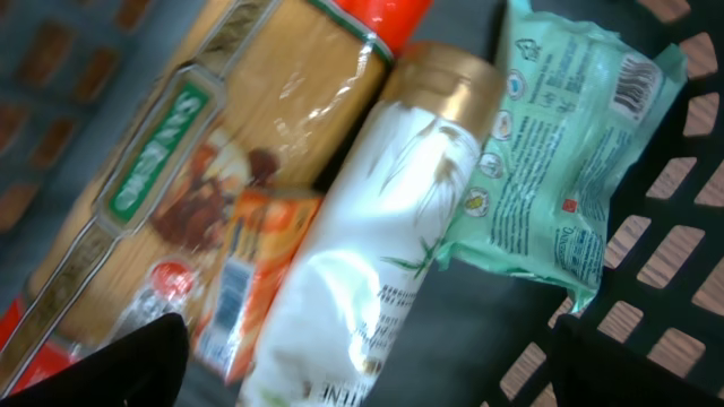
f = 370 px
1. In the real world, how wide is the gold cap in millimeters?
26 millimetres.
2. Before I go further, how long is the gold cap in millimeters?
42 millimetres.
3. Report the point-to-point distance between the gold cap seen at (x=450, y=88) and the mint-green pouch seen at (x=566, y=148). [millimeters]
59 millimetres.
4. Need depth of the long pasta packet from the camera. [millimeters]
156 millimetres.
